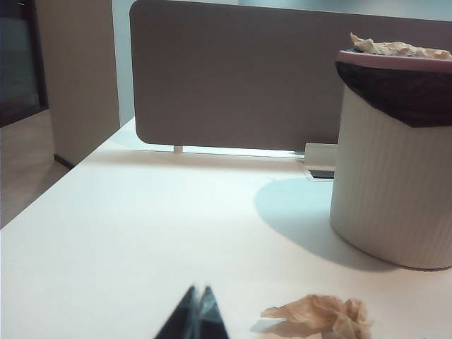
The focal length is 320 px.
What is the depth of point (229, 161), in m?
0.77
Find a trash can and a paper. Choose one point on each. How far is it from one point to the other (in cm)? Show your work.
Trash can: pixel (391, 203), depth ≈ 40.1 cm
Paper: pixel (323, 313), depth ≈ 31.1 cm
Gap in the image plane ≈ 14.7 cm
Depth gap = 40.1 - 31.1 = 9.0 cm
Straight-line distance = √(gap in the image plane² + depth gap²) = √(14.7² + 9.0²) = 17.2 cm
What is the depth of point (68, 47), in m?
2.08
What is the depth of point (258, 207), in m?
0.56
